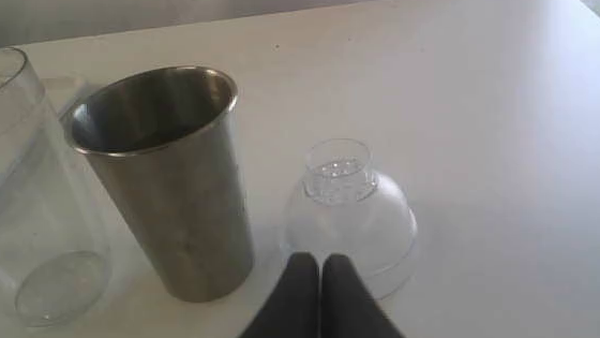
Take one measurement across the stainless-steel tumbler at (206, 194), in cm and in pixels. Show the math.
True span ≈ 14.1 cm
Opposite edges: (129, 77), (253, 266)
Apparent span = √((253 − 129)² + (266 − 77)²) = 226 px
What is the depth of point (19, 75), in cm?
27.7
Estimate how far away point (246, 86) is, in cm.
57.2
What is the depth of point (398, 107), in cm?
49.4
